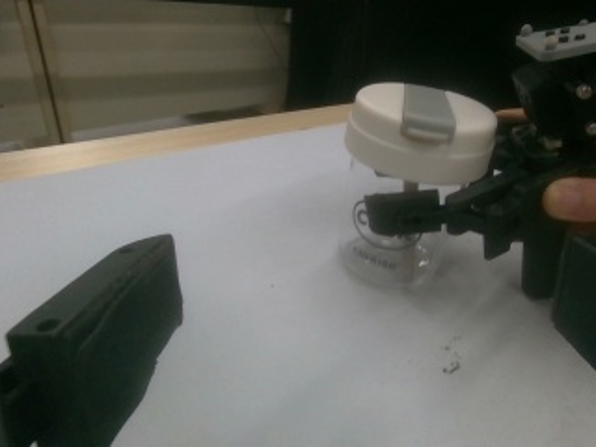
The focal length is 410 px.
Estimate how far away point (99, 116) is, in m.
1.372
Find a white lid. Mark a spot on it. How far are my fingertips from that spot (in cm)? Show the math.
Where the fingertips would meet: pixel (360, 250), depth ~ 11.4 cm
White lid: pixel (425, 144), depth ~ 19.8 cm
Ahead = object depth - fingertip depth = 19.8 - 11.4 = 8.4 cm
Right of the fingertips ~ 3.9 cm
Down from the fingertips ~ -4.6 cm
Total distance = sqrt(ahead**2 + right**2 + down**2) = sqrt(8.4**2 + 3.9**2 + (-4.6)**2) = 10.3 cm
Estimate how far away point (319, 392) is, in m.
0.198
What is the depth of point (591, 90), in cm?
18.5
